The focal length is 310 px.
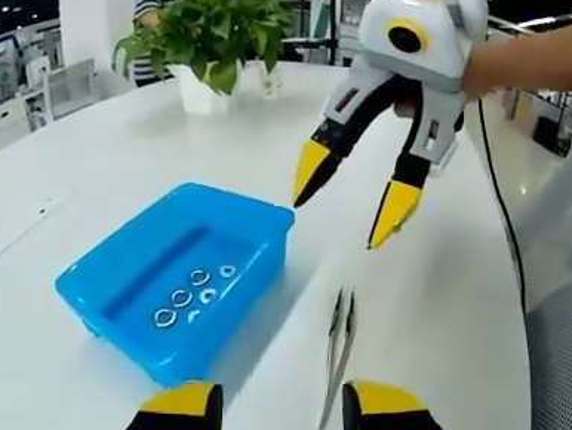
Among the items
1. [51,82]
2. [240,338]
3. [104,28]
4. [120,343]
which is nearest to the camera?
[120,343]

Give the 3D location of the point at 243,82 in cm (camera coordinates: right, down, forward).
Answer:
(-15.1, -48.8, 106.8)

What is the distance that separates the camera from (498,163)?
292.3 cm

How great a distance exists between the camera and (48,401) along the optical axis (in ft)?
0.482

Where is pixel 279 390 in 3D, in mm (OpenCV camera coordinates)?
(-4, 115, 182)

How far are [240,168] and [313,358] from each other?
31.4 centimetres

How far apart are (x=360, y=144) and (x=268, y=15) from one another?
0.345 m

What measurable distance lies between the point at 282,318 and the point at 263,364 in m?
0.044

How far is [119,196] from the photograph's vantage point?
15.06 inches

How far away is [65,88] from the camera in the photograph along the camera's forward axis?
1.907 meters

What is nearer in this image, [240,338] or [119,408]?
[119,408]

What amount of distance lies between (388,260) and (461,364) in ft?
0.419

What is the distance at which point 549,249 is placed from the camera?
28.9 cm

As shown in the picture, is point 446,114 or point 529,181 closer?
point 446,114

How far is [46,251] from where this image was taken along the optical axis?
28.4 centimetres

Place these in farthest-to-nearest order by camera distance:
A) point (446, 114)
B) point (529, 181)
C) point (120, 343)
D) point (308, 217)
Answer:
1. point (529, 181)
2. point (308, 217)
3. point (446, 114)
4. point (120, 343)

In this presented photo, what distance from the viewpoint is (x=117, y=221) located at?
334 mm

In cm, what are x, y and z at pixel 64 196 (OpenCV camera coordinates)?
(-33.2, -3.6, 38.5)

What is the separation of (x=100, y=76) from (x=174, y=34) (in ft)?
9.077

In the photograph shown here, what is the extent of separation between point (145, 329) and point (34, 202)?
1.127ft

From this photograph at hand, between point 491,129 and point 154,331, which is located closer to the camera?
point 154,331

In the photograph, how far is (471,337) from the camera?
215 mm

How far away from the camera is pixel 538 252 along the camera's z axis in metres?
0.303
